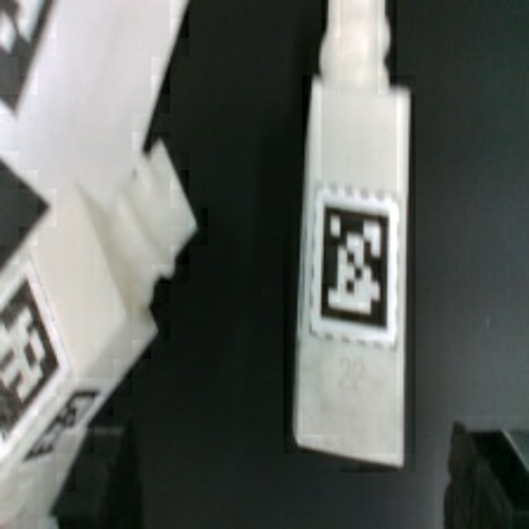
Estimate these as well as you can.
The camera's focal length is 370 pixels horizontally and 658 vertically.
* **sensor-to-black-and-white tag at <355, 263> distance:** 11.3cm
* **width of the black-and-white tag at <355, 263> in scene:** 2.5cm
